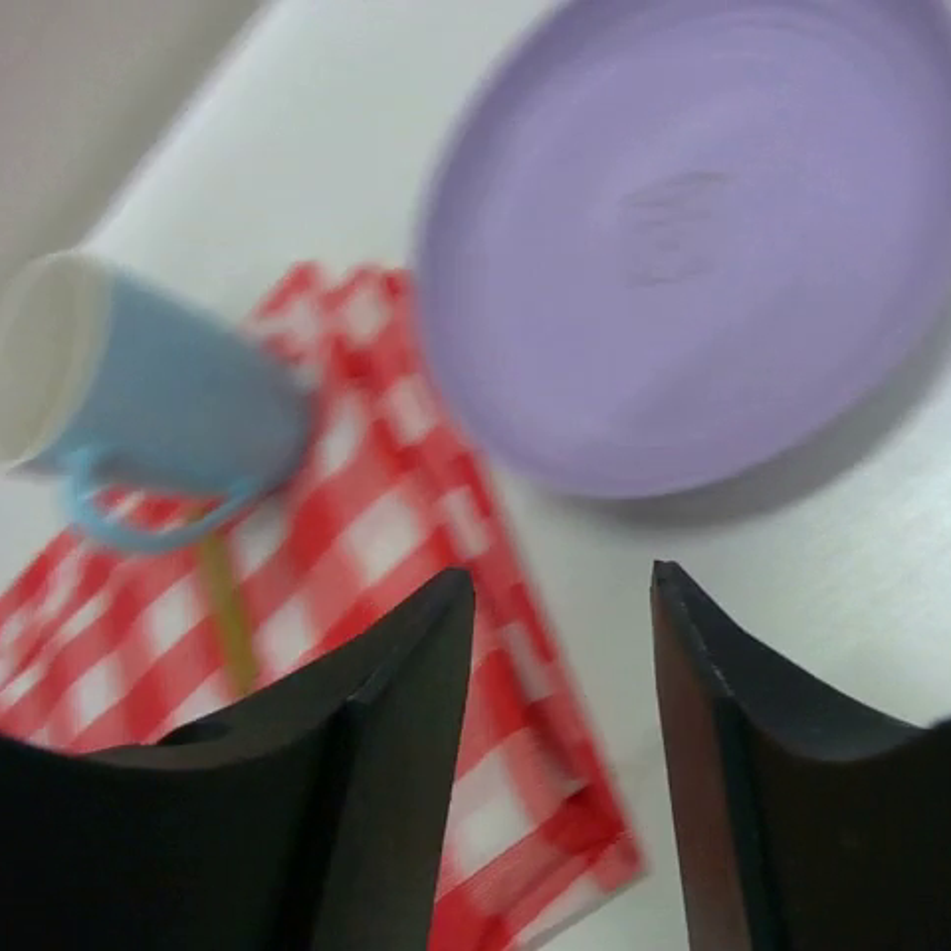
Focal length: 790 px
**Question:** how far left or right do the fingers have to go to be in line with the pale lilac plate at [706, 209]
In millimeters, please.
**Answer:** 46 millimeters to the right, approximately.

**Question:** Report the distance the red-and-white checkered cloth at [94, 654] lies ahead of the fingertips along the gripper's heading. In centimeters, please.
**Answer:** 9.9 centimeters.

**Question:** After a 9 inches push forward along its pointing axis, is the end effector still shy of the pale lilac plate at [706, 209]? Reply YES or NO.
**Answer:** NO

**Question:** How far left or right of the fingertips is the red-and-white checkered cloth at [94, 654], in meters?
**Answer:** Estimate: 0.236 meters to the left.

